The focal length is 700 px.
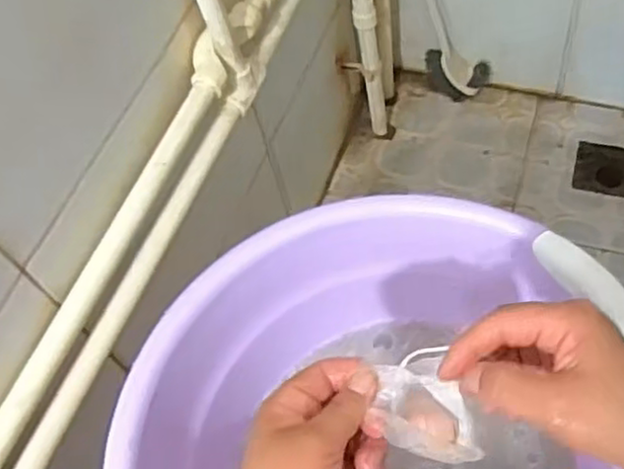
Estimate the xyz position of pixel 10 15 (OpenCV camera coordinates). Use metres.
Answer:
(-0.182, -0.136, 0.491)

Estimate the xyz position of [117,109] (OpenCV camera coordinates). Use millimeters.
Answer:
(-147, -98, 603)

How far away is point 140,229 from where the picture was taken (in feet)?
2.051

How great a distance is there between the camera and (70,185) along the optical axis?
22.47 inches

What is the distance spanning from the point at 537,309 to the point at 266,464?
0.159 metres

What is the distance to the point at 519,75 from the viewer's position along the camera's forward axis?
116.2 centimetres

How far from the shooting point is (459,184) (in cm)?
110.7

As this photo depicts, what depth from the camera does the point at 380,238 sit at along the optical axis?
60.8cm

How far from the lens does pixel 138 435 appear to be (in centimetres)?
51.8

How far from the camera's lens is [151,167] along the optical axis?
63.3 centimetres

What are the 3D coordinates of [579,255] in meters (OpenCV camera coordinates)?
(0.215, 0.017, 0.526)

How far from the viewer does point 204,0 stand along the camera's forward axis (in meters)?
0.629

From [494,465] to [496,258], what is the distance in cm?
18.7

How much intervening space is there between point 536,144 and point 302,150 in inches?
16.12

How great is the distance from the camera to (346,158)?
3.803 ft

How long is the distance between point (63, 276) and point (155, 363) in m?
0.102

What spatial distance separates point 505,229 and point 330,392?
0.240m
